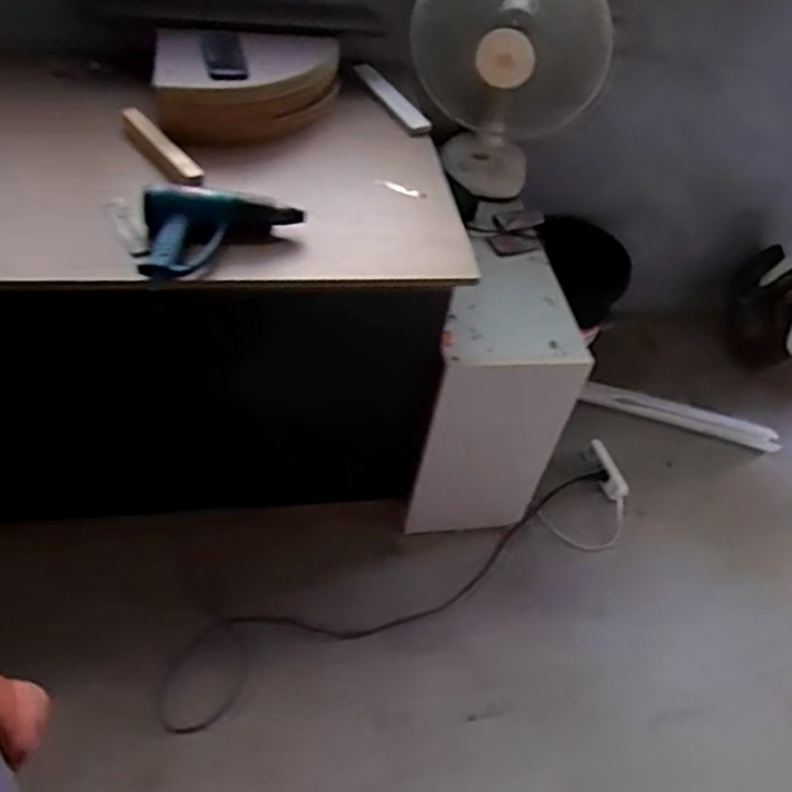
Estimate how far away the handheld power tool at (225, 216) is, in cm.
128.4
